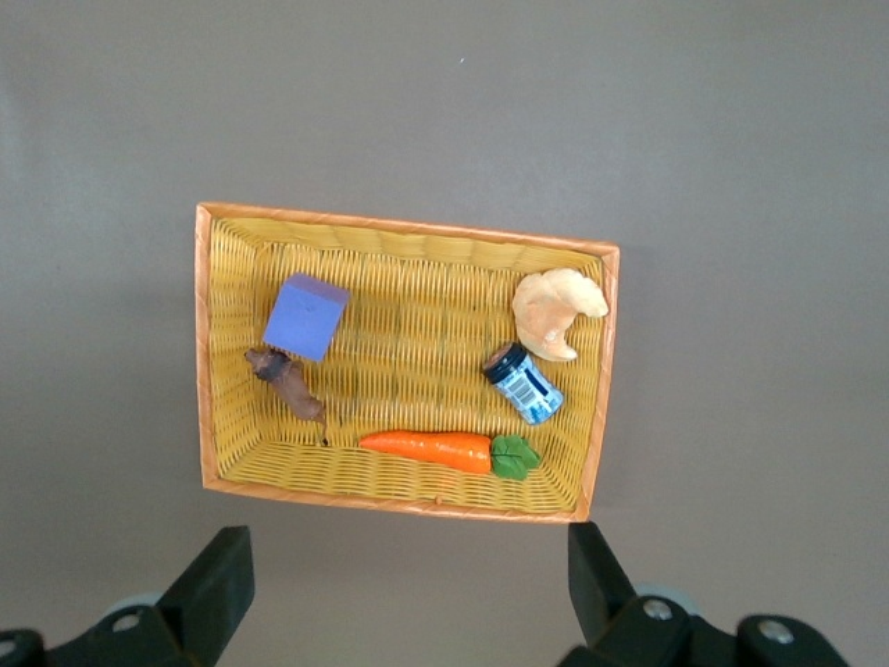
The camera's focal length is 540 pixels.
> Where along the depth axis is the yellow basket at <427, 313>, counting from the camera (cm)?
Approximately 56.6cm.
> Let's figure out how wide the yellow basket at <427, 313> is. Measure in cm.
Just about 39.4cm.
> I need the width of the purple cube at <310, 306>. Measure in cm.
About 5.9cm across.
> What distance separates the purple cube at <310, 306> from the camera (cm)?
It's about 50.2cm away.
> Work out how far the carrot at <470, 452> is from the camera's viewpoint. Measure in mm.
561mm from the camera.
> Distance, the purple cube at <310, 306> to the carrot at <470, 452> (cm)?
roughly 22.1cm
